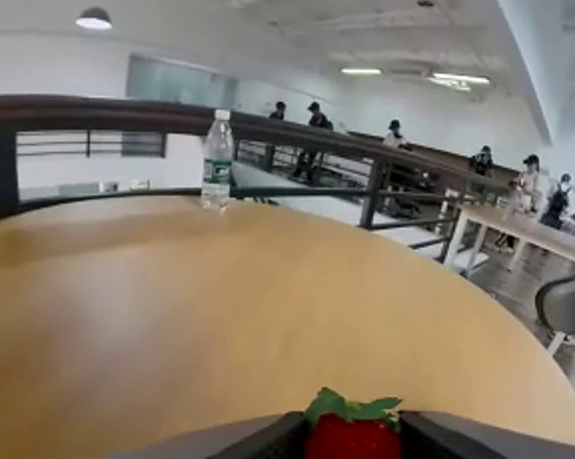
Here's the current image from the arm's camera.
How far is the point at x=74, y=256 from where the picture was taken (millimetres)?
I'd estimate 440 mm.

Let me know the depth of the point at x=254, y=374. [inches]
Roughly 10.5 in from the viewpoint.

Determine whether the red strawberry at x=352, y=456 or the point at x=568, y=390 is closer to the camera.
The red strawberry at x=352, y=456 is in front.

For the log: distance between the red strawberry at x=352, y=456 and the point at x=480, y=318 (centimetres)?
Looks like 45.5 cm.

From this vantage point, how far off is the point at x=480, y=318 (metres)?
The depth is 0.416 m.

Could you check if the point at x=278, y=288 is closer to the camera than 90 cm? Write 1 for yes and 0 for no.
1

